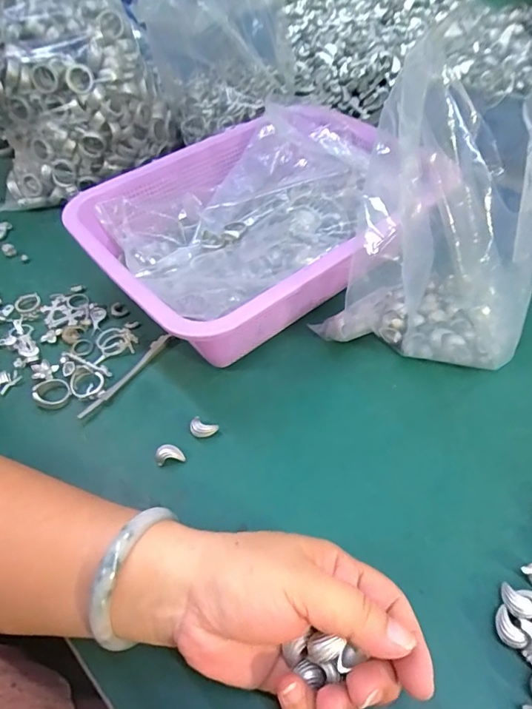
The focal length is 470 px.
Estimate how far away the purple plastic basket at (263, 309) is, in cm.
42.7
